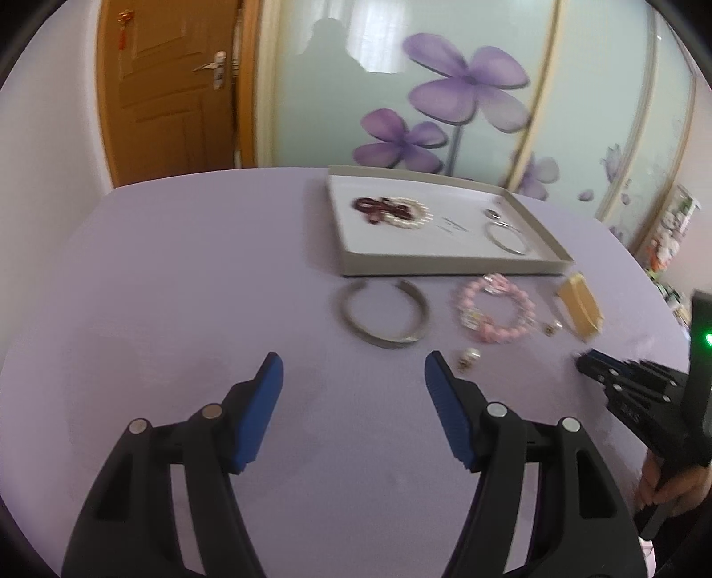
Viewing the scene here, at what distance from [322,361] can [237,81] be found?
2.405ft

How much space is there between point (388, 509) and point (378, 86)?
2.742 feet

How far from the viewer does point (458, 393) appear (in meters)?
0.084

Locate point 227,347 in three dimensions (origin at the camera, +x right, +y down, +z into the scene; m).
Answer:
(-0.097, 0.043, 0.189)

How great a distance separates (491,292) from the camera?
0.843 ft

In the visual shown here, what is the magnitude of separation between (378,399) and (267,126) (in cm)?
74.9

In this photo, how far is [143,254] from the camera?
24.4cm

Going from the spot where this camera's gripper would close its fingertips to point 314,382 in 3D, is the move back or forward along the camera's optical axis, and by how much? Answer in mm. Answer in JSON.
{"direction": "forward", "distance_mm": 51}

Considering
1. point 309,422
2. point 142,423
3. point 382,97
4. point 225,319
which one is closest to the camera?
point 142,423

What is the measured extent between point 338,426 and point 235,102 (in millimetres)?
1349

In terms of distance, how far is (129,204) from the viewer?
1.024 feet

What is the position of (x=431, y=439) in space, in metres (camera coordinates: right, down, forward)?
(0.051, 0.100, 0.160)

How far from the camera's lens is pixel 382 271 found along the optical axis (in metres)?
0.249

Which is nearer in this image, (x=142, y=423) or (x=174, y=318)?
(x=142, y=423)

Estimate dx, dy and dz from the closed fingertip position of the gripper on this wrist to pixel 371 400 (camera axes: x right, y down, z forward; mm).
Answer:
(11, 40, 46)

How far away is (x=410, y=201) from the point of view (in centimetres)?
36.0

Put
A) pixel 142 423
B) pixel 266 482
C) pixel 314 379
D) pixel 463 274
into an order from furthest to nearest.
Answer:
pixel 463 274, pixel 314 379, pixel 266 482, pixel 142 423

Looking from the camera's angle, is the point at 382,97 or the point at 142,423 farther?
the point at 382,97

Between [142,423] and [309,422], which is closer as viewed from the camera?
[142,423]

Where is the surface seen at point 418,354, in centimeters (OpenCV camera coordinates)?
(4.9, 5.0, 20.6)

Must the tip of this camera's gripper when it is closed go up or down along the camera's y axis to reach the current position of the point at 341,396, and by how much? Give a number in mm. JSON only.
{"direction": "down", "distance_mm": 37}

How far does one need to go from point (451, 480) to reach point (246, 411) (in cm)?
14.4

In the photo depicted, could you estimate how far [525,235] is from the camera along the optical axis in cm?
35.5

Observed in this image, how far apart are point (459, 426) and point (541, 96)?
107.8 cm

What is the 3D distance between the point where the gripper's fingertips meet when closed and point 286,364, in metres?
0.077

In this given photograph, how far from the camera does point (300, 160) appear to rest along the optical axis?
0.740m

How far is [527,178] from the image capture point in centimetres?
89.4
